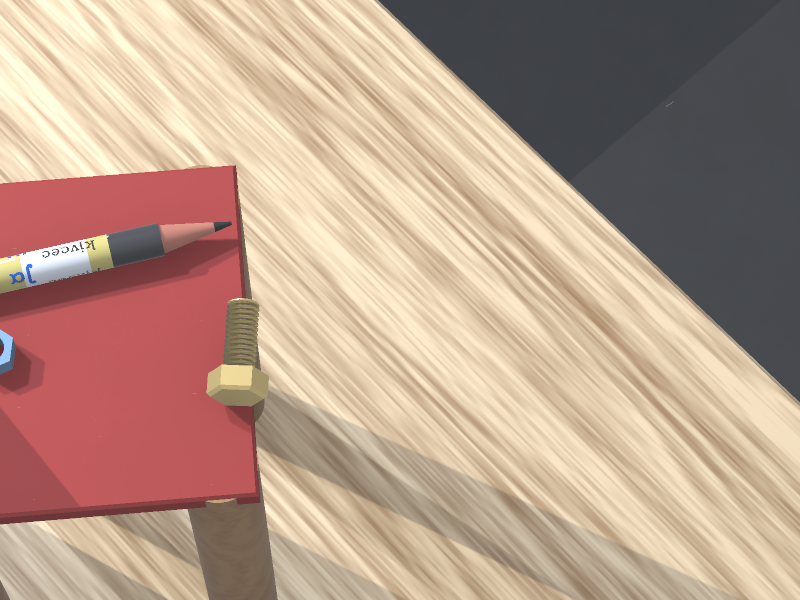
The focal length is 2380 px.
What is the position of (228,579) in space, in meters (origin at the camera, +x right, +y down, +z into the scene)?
(-0.055, 0.090, 0.767)

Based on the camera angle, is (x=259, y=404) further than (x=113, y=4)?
No

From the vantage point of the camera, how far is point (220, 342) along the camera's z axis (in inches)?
28.02

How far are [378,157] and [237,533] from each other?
0.251 meters

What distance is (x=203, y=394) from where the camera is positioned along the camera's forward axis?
705 mm

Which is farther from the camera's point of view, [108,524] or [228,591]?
[108,524]

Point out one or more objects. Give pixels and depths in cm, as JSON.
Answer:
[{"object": "bolt", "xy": [239, 359], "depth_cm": 69.6}]

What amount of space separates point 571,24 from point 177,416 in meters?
1.062

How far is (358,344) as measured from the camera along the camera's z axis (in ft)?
2.970

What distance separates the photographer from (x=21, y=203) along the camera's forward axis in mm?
729

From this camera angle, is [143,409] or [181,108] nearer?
[143,409]

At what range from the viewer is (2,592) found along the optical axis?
2.611 feet

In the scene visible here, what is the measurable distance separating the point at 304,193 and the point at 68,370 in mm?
239

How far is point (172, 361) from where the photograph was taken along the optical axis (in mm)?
709

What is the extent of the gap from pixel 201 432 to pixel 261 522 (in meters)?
0.048

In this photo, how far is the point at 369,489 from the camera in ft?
2.896

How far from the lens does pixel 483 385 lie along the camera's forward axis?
2.950 ft

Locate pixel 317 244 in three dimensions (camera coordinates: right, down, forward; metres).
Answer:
(-0.032, -0.022, 0.921)
